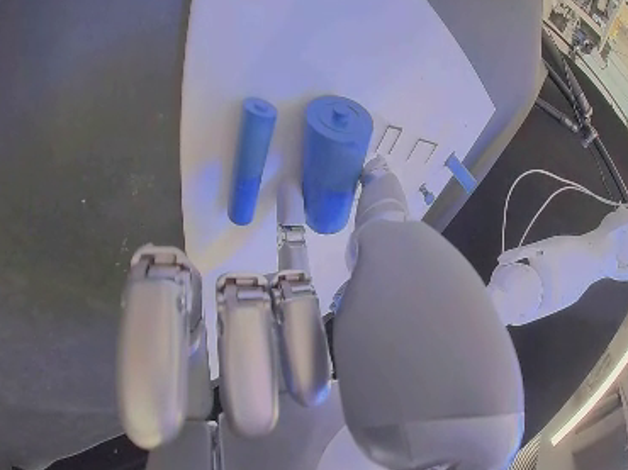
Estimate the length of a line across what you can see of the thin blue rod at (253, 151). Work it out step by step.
Real size ≈ 5.0 cm
Edges: (242, 225), (261, 101)
Size in the image = √((261 - 242)² + (225 - 101)²) = 125 px
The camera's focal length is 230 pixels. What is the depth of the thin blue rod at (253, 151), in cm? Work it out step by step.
Distance from the camera = focal length × real size / size in the image = 230 × 5.0 / 125 = 9.2 cm
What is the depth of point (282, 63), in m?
0.083
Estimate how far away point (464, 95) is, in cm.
19.5
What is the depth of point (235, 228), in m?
0.129
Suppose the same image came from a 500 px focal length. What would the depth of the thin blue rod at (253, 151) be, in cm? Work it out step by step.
Distance from the camera = focal length × real size / size in the image = 500 × 5.0 / 125 = 20.0 cm
